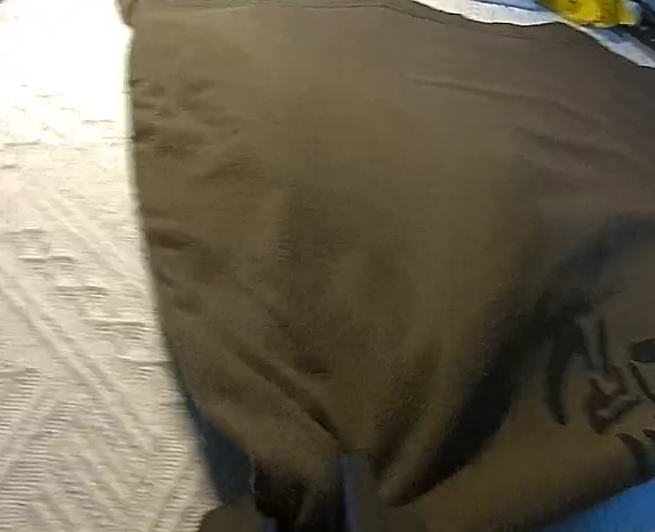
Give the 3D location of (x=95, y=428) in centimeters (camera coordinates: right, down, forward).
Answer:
(-6.0, 4.1, 12.5)

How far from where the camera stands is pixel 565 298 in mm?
190

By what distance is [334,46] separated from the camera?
296mm

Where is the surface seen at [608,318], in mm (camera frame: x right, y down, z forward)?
(111, 18, 192)

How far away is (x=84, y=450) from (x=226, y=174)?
110 millimetres

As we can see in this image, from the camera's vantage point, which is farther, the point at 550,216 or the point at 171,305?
the point at 550,216

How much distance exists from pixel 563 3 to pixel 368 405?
547 millimetres

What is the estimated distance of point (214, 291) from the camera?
15.6cm

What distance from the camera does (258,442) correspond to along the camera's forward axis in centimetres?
12.4

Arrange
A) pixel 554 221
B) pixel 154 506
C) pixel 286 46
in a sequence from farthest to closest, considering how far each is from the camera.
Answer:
pixel 286 46 > pixel 554 221 > pixel 154 506

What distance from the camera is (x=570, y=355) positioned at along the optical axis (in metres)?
0.173

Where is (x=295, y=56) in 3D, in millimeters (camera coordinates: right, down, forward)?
(-16, -112, 273)

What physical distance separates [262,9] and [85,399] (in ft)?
0.909

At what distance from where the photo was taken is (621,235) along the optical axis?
0.755 ft

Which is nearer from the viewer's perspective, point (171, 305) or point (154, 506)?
point (154, 506)

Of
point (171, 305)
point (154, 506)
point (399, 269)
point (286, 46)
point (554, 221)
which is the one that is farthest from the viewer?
point (286, 46)

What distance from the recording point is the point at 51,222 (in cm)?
16.8

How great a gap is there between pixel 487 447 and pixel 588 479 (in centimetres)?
3.4

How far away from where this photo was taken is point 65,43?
25.9 cm

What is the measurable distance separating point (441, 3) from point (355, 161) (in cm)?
30.9

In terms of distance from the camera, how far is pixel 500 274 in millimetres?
185

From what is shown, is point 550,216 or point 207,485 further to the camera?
point 550,216

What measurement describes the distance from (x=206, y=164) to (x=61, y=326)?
82 millimetres
